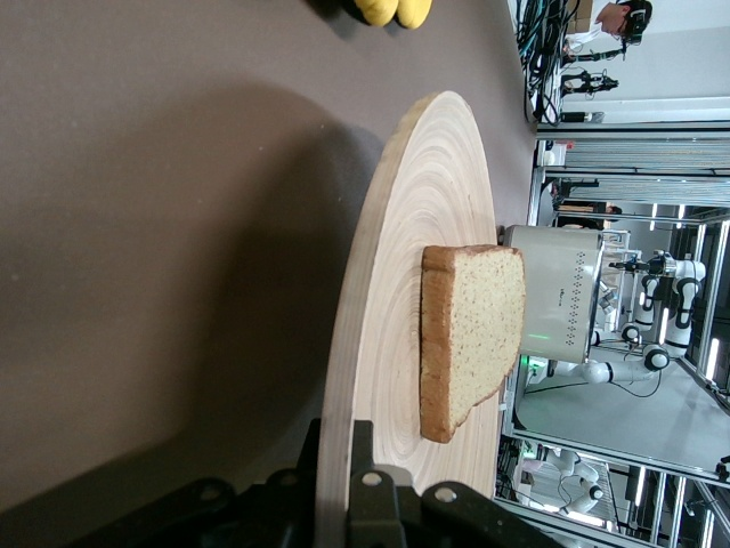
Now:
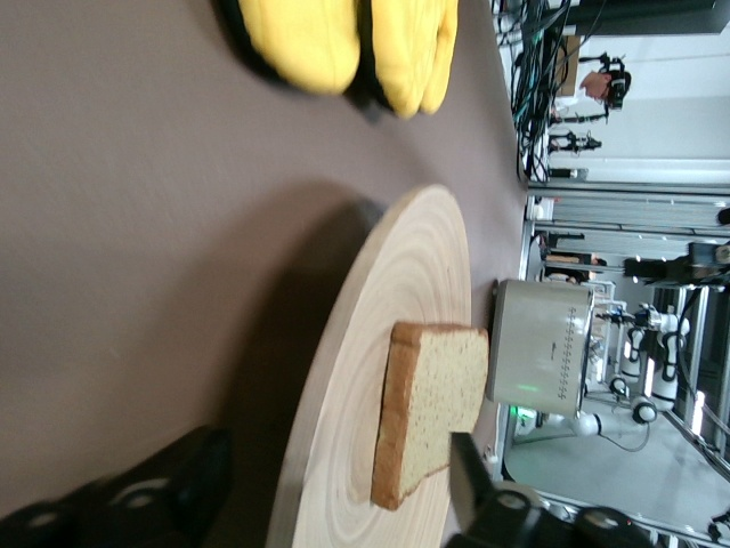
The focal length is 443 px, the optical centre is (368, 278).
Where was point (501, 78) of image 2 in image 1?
[502, 4]
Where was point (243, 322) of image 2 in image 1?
[190, 252]
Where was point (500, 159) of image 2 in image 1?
[504, 95]
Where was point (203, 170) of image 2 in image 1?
[116, 68]
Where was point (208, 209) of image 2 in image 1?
[128, 117]
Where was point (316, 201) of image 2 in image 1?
[276, 120]
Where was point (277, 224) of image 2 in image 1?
[226, 143]
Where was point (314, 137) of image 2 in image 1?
[267, 44]
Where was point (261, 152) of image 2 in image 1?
[197, 54]
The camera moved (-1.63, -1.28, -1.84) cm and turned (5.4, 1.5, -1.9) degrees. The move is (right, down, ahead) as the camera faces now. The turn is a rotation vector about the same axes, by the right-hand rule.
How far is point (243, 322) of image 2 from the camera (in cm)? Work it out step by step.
Match in image 1: (190, 252)
Lens distortion: small
With the camera's turn undone = (190, 252) rotated by (-5.4, -1.5, 1.9) degrees = (177, 288)
Disparity in x = 177 - 243 = -66 px
Pixels from centre = 177 - 368 = -191 px
Depth = (focal length × move right - pixels from centre × move ahead) / disparity = (443 × (-1.63) - (-191) × (-1.84)) / (-66) = (-722.09 - 351.44) / (-66) = -1073.53 / (-66) = 16.3 cm
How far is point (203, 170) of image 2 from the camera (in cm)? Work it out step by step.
Match in image 1: (116, 68)
Lens distortion: small
With the camera's turn undone = (116, 68) rotated by (-5.4, -1.5, 1.9) degrees = (117, 106)
Disparity in x = 117 - 203 = -86 px
Pixels from centre = 117 - 368 = -251 px
Depth = (focal length × move right - pixels from centre × move ahead) / disparity = (443 × (-1.63) - (-251) × (-1.84)) / (-86) = (-722.09 - 461.84) / (-86) = -1183.93 / (-86) = 13.8 cm
